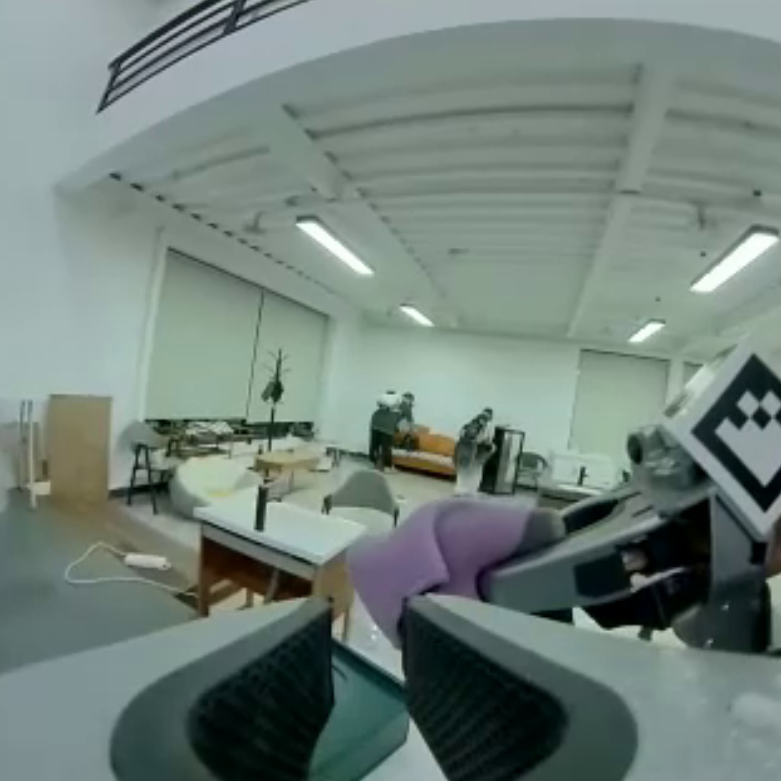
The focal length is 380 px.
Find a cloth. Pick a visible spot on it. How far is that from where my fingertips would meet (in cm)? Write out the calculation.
Where the fingertips would meet: at (394, 588), depth ~ 11.0 cm
Cloth: at (425, 553), depth ~ 19.2 cm
Ahead = object depth - fingertip depth = 19.2 - 11.0 = 8.2 cm
Right of the fingertips ~ 2.2 cm
Down from the fingertips ~ 2.0 cm
Total distance = sqrt(ahead**2 + right**2 + down**2) = sqrt(8.2**2 + 2.2**2 + 2.0**2) = 8.7 cm
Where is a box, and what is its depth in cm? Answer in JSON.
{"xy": [365, 714], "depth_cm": 31.6}
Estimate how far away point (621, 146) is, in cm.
162.2
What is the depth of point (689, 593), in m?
0.15
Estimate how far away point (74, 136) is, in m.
2.10
